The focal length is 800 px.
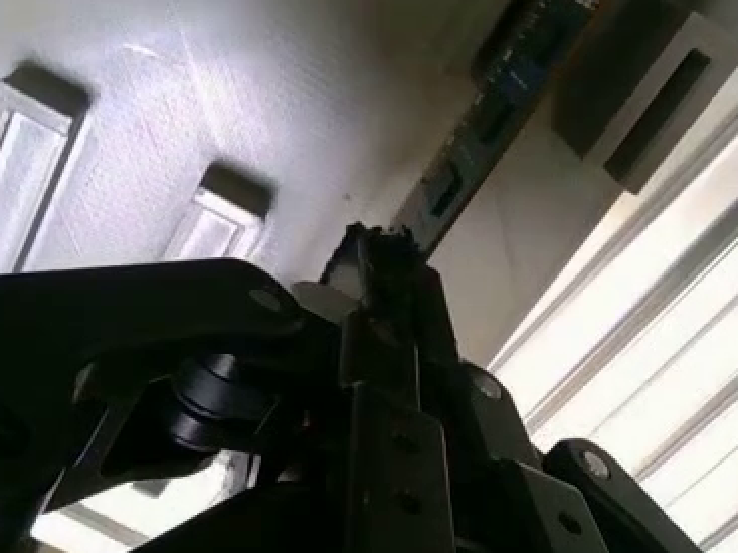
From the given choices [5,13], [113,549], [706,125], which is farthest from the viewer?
[113,549]

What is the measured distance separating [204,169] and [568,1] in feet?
0.29

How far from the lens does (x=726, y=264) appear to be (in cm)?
21.1

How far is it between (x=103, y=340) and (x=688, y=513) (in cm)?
22.0

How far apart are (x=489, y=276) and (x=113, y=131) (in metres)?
0.10

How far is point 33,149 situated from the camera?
0.18 m

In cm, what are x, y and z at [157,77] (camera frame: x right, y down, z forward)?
(-4.7, -4.4, 17.9)

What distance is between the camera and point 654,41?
165 millimetres

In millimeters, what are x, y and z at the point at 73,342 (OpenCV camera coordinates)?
(-31, 7, 83)

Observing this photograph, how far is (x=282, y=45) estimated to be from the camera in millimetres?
177

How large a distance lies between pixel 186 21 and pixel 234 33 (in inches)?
0.42

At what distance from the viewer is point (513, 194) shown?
0.633 feet

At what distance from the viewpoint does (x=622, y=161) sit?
0.17 metres

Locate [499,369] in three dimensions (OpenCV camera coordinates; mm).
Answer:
(37, 26, 224)

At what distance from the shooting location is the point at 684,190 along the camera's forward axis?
0.20 metres

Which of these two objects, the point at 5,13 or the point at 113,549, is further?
the point at 113,549

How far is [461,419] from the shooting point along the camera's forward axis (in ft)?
0.37

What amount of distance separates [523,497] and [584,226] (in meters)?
0.12

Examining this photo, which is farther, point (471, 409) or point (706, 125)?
point (706, 125)

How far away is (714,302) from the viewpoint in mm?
216

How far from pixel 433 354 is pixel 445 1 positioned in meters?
0.09

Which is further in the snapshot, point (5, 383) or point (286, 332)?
point (286, 332)

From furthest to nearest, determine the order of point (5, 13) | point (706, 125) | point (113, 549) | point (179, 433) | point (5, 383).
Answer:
point (113, 549) → point (706, 125) → point (5, 13) → point (179, 433) → point (5, 383)
